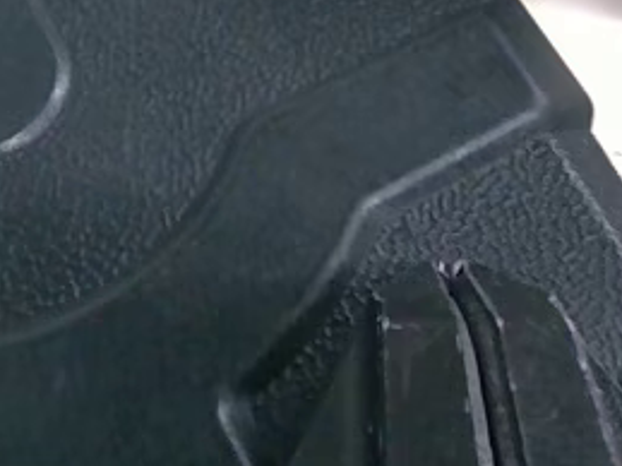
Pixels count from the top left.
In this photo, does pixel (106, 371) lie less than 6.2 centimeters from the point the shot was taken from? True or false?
False.
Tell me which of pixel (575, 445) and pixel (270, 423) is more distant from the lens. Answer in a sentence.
Pixel (270, 423) is further away.
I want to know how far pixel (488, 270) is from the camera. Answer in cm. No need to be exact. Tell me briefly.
Roughly 10 centimeters from the viewpoint.
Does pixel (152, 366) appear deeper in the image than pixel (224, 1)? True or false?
False.
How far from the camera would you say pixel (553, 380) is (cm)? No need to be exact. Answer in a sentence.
The depth is 7 centimeters.
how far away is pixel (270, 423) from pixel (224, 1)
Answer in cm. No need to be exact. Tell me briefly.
Looks like 5 centimeters.
